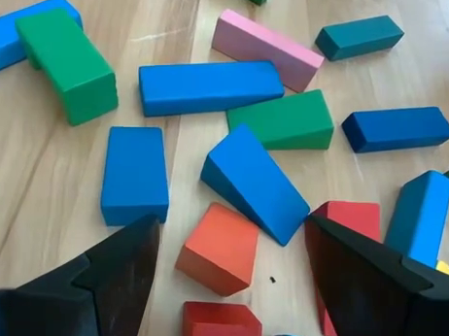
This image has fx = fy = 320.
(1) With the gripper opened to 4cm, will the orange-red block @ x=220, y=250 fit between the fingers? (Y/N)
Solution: Y.
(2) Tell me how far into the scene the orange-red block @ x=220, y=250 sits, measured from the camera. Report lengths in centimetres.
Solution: About 13cm.
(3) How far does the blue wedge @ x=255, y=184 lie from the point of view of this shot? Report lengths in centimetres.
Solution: About 16cm.
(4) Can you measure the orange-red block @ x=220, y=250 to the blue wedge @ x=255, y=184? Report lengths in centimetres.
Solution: About 5cm.
